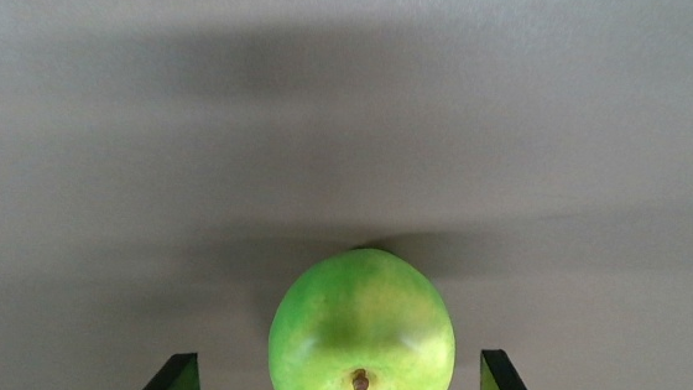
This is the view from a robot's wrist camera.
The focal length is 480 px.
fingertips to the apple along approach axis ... 0.020 metres
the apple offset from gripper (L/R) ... right 0.007 metres
